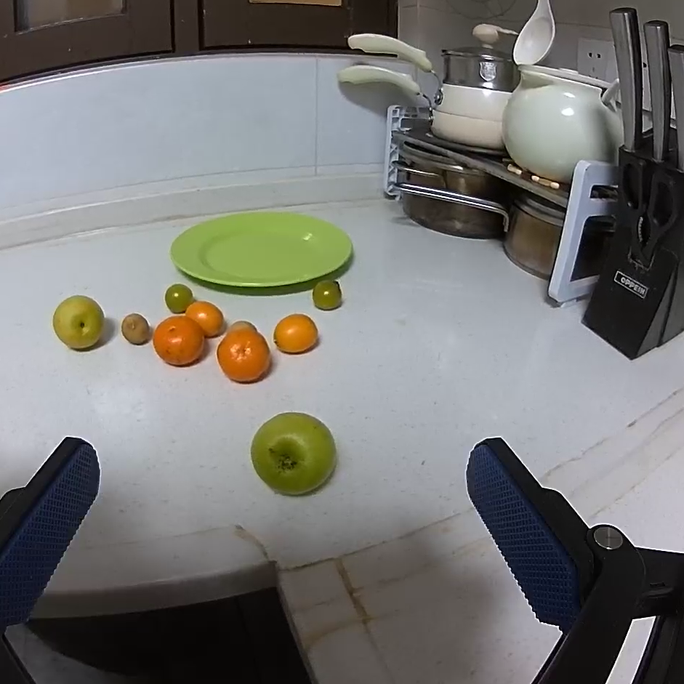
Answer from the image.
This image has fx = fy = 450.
If a tape measure were stretched from the pale teapot to the yellow-green pear, which way would it unroll in the image, left or right?
left
To increase the gap between the yellow-green pear and the pale teapot by moving only the yellow-green pear, do I sweep it right or left in the image?
left
If a photographer sorted just the yellow-green pear and the green apple into near and far layers, would the green apple go in the background or the foreground?
the foreground
From the camera's viewpoint, on which side of the black knife block at pixel [650, 257] is the green apple located: left or right?
left
If a gradient fades the image to black at its bottom edge, which of the black knife block at pixel [650, 257] or the green apple would be dimmed more?
the green apple
